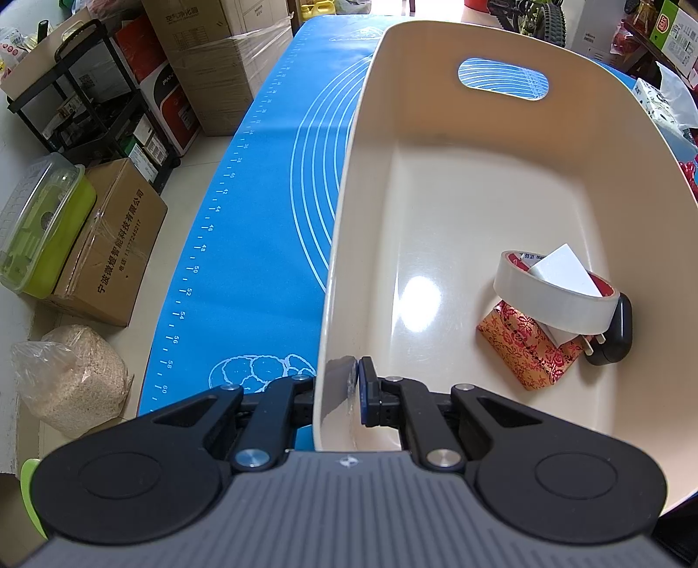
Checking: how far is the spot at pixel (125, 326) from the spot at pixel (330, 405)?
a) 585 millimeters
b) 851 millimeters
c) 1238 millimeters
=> b
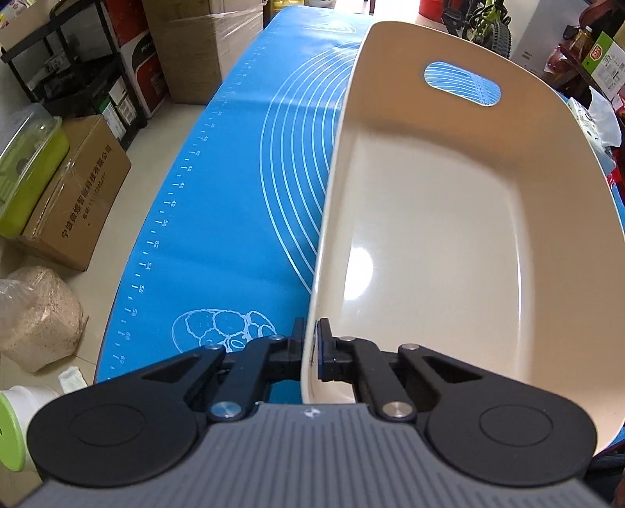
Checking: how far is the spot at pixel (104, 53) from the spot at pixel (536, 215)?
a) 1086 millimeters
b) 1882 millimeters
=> a
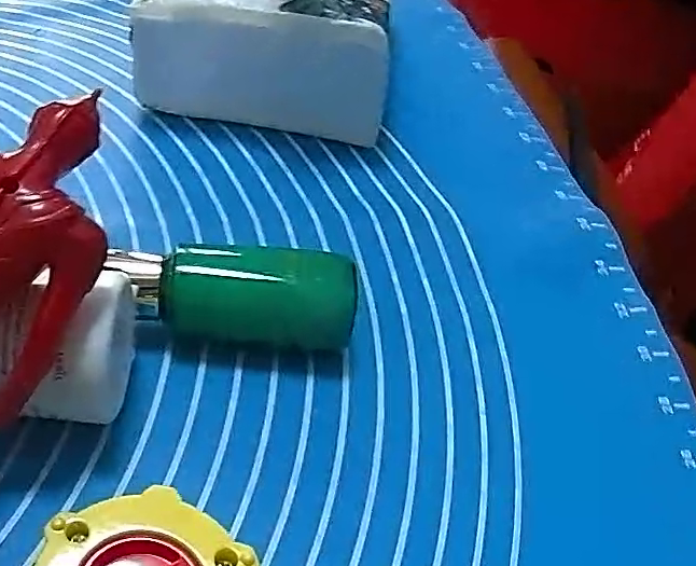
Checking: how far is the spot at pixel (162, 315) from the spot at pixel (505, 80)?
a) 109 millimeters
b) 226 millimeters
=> b
